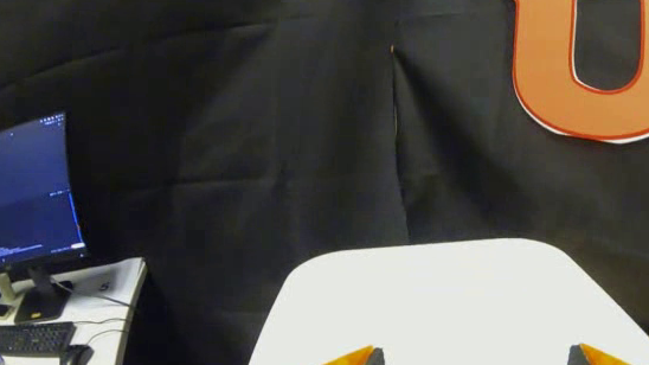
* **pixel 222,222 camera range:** 0.815 metres
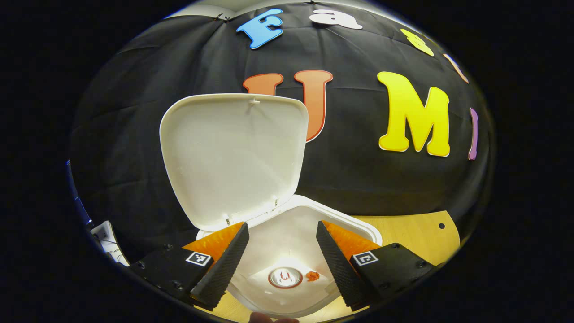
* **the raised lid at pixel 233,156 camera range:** 0.146 metres
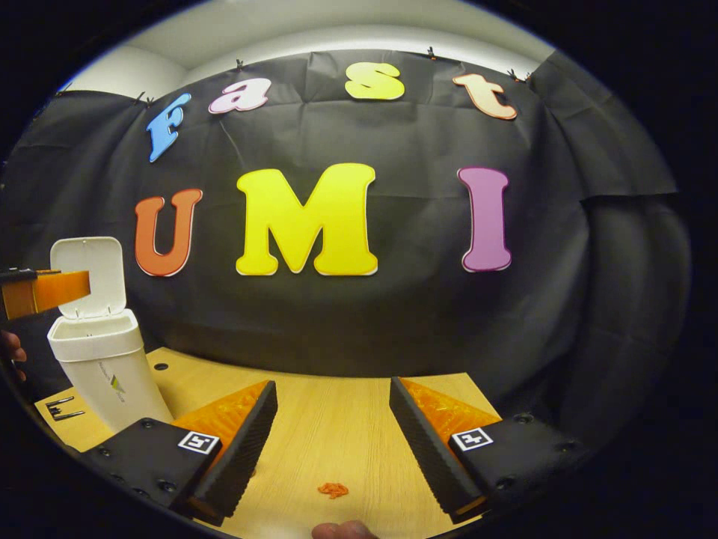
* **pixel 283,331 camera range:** 0.607 metres
